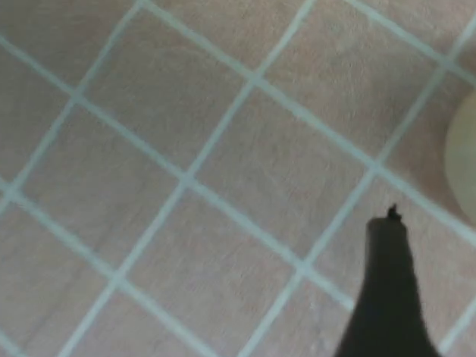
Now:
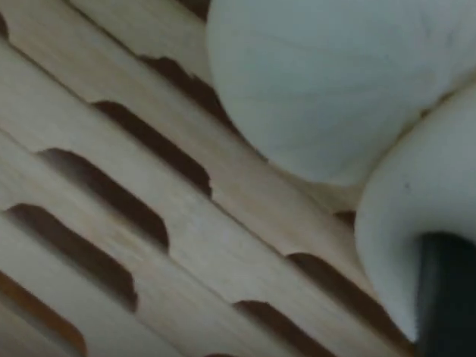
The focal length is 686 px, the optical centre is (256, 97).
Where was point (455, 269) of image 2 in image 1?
on the gripper
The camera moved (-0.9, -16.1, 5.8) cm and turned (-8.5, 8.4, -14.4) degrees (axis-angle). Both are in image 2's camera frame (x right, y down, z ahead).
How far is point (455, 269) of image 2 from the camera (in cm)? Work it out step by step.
Match in image 1: it moves with the camera, so can't triangulate
Depth by eye ~ 9.7 cm
